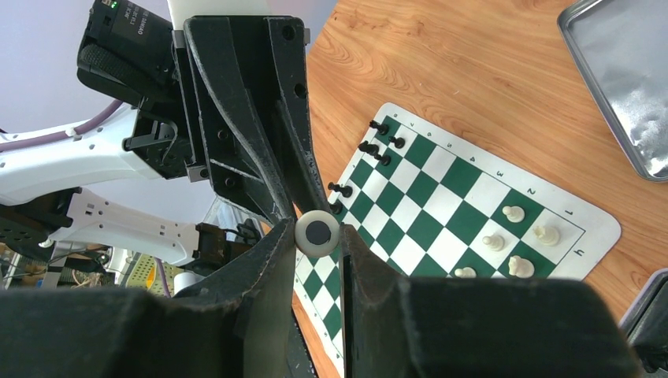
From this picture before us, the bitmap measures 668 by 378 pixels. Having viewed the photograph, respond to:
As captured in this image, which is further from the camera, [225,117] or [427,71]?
[427,71]

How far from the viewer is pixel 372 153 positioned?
19.75 inches

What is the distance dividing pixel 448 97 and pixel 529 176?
0.497ft

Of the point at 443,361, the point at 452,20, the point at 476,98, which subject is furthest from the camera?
the point at 452,20

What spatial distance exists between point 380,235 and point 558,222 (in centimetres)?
20.7

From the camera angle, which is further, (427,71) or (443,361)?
(427,71)

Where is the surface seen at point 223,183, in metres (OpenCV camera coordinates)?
(-0.065, -0.002, 0.205)

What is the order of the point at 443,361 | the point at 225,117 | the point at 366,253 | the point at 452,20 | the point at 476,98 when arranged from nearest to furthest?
the point at 443,361, the point at 366,253, the point at 225,117, the point at 476,98, the point at 452,20

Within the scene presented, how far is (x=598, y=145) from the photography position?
29.3 cm

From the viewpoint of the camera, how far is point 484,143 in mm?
374

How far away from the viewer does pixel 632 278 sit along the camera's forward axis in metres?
0.253

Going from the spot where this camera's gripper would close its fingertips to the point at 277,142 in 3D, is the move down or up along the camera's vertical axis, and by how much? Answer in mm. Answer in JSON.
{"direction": "up", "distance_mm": 43}

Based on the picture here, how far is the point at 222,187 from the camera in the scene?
0.205m

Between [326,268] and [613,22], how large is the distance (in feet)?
1.431

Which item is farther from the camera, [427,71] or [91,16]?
[427,71]

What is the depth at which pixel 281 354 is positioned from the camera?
0.361 ft

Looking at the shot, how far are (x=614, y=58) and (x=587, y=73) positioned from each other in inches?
0.84

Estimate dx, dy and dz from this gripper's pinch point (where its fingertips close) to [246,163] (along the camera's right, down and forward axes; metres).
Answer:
(-0.042, -0.031, 0.043)

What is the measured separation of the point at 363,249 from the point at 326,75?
612mm

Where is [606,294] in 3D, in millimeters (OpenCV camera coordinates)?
(217, 84, 262)

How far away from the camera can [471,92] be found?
0.405 m

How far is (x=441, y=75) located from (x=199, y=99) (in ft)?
1.169

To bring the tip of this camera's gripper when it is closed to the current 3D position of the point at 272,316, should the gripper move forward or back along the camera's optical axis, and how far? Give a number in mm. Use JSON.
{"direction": "back", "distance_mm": 55}

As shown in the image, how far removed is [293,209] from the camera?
161mm

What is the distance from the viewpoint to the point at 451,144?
0.405 m

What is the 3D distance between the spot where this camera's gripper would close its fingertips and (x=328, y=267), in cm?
37.9

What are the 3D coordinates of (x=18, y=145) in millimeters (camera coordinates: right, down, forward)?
(-306, -41, 328)
